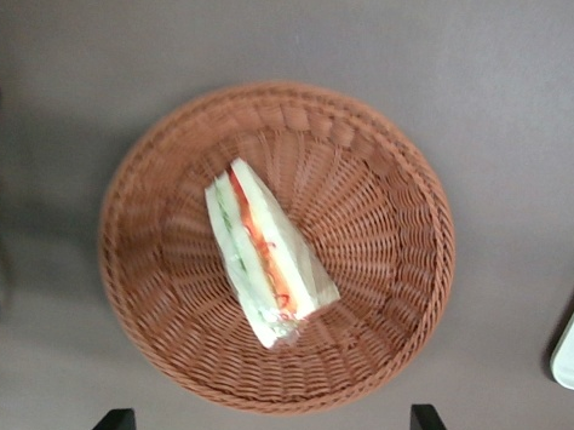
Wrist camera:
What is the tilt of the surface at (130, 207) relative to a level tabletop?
53°
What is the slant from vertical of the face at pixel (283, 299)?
47°
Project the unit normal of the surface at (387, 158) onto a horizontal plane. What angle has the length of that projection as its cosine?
24°
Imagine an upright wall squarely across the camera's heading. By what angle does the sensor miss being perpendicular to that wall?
15°
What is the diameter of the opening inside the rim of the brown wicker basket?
274 mm
